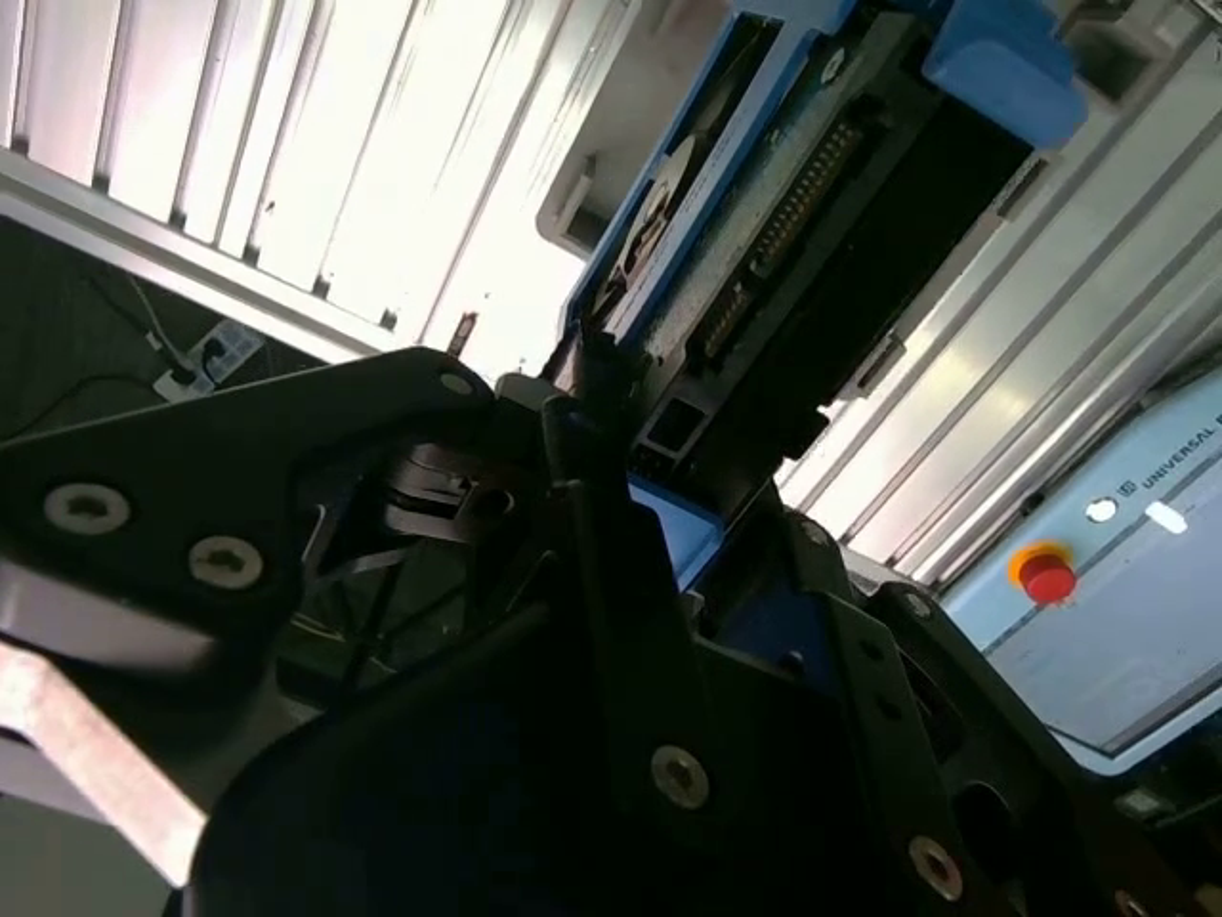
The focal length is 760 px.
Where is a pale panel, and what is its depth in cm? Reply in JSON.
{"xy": [1146, 640], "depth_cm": 49.9}
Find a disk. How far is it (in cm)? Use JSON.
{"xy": [802, 191], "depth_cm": 10.3}
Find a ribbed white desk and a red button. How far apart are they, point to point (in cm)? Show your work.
Ribbed white desk: at (346, 155), depth ~ 38.4 cm
Red button: at (1041, 575), depth ~ 44.7 cm
Gap in the image plane ~ 45.1 cm
Depth gap = 44.7 - 38.4 = 6.3 cm
Straight-line distance = sqrt(gap in the image plane**2 + depth gap**2) = sqrt(45.1**2 + 6.3**2) = 45.5 cm
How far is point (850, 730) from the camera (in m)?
0.08
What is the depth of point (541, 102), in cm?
36.8
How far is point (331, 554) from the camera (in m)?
0.10
